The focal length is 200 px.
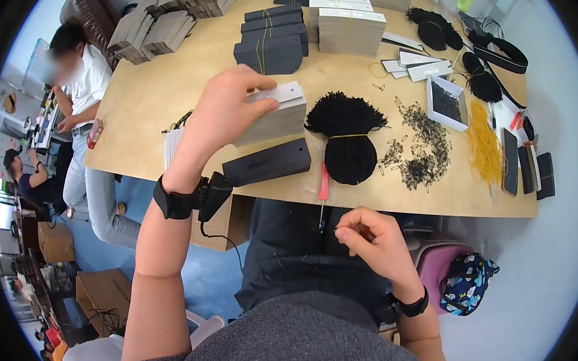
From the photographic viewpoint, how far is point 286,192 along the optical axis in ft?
1.10

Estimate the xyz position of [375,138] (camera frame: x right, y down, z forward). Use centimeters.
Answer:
(15.1, -7.4, 32.8)

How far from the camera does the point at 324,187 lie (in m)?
0.32

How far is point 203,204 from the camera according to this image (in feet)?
0.79

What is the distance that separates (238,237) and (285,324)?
2.366 feet

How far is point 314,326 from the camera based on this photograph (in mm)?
223

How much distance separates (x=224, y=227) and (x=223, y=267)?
1.304ft

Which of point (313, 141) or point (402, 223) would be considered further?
point (402, 223)

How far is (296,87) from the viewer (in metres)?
0.26

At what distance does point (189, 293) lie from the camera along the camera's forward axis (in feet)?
3.50

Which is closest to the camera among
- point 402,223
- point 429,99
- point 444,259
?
point 429,99

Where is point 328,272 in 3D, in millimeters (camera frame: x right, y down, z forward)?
(89, 209, 420)

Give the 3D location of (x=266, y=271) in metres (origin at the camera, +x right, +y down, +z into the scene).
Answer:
(-0.054, 0.215, 0.443)

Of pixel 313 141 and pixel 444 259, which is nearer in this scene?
pixel 313 141

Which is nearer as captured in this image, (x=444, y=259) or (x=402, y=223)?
(x=444, y=259)

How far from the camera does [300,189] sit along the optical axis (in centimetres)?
33.1

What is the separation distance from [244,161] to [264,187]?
0.08 meters

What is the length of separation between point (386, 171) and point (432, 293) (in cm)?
54.3

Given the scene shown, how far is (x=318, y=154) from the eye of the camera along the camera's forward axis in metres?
0.34

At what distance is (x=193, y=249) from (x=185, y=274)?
0.720ft

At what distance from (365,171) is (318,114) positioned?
0.413ft

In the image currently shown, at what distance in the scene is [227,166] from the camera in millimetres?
278

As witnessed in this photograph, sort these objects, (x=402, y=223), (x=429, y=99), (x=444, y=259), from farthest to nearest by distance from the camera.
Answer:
(x=402, y=223) → (x=444, y=259) → (x=429, y=99)
